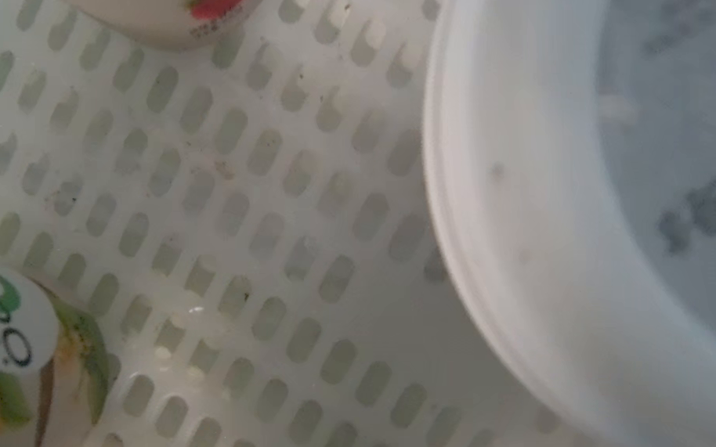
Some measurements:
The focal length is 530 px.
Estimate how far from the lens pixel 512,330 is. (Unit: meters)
approximately 0.05 m
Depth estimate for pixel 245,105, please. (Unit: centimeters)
approximately 13 cm
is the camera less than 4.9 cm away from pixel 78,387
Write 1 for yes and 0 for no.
0
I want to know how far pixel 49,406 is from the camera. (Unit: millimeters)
approximately 94 mm
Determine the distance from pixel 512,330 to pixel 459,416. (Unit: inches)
approximately 3 in
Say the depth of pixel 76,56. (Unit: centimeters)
approximately 12 cm
